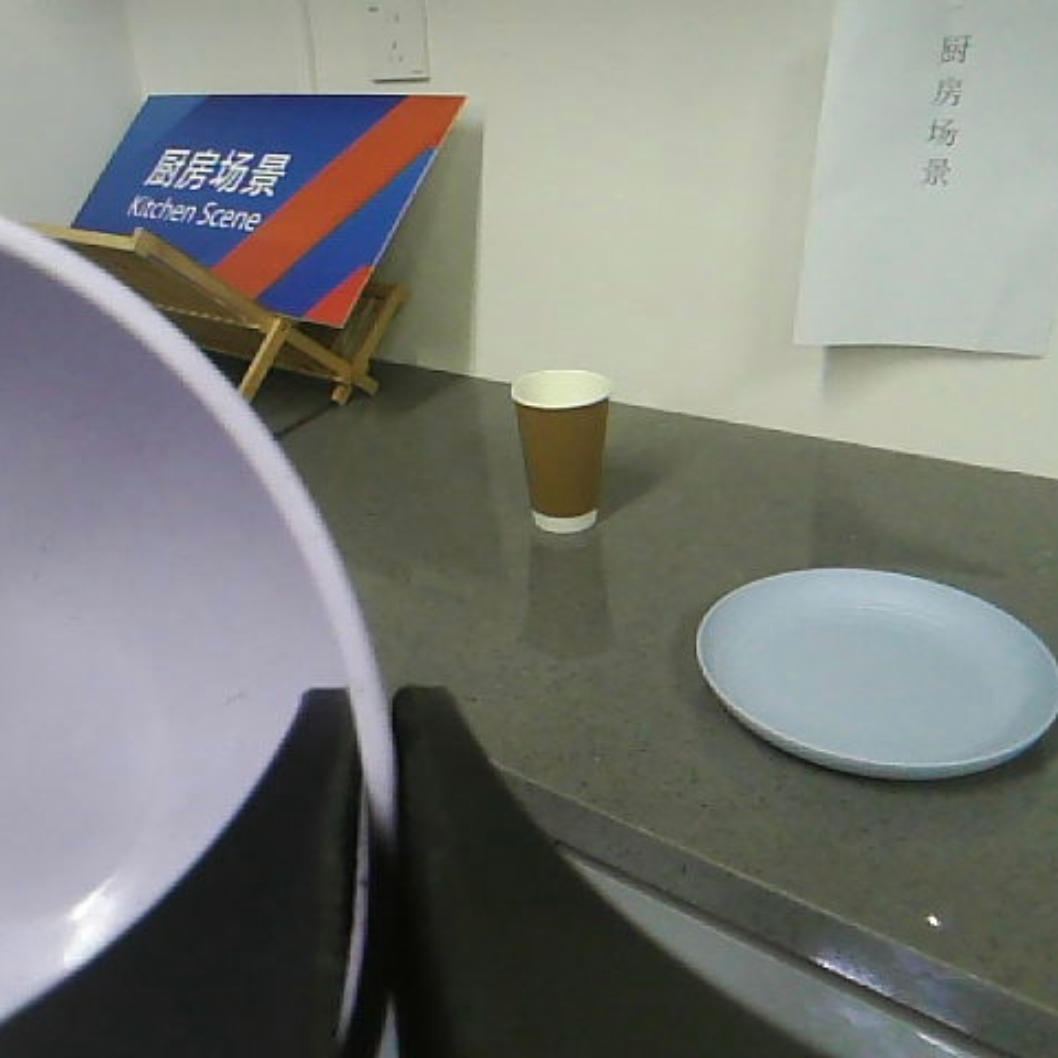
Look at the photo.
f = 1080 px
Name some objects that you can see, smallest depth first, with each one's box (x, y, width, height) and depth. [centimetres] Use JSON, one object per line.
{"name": "brown paper cup", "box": [511, 370, 100, 163], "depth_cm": 92.9}
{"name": "wooden stand", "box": [37, 225, 369, 178], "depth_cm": 120.5}

